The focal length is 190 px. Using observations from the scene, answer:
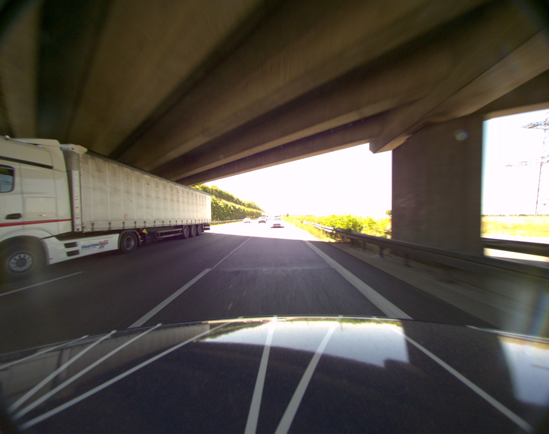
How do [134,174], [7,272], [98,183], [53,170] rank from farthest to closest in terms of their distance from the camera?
[134,174] > [98,183] > [53,170] > [7,272]

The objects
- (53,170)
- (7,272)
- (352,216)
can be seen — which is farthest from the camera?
(352,216)

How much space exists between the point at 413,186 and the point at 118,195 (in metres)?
11.2

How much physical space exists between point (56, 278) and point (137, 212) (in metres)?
4.22

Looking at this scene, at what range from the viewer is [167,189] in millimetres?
11956

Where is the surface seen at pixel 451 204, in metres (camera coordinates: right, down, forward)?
(4.55, -0.38, 4.99)

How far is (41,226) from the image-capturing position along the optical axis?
5492 millimetres

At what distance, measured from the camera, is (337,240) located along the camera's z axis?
1025 cm

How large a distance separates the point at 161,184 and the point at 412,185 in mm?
12248

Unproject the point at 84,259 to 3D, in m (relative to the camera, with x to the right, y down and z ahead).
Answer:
(-6.62, 1.39, 6.67)

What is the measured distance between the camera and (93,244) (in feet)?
23.1

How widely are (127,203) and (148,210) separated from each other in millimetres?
1483

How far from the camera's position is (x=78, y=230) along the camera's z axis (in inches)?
261

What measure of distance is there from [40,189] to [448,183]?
11.2 metres

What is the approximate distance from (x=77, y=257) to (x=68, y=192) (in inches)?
88.3

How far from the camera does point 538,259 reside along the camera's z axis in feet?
13.9

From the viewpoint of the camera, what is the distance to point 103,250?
7408 millimetres

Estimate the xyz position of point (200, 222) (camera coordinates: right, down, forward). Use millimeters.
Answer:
(-6620, 311, 17069)

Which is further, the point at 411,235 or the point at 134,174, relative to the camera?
the point at 134,174

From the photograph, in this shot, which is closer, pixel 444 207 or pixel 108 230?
pixel 444 207

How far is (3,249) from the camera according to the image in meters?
4.69

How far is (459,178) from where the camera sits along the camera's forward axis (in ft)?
16.0

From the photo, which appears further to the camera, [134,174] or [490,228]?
[134,174]
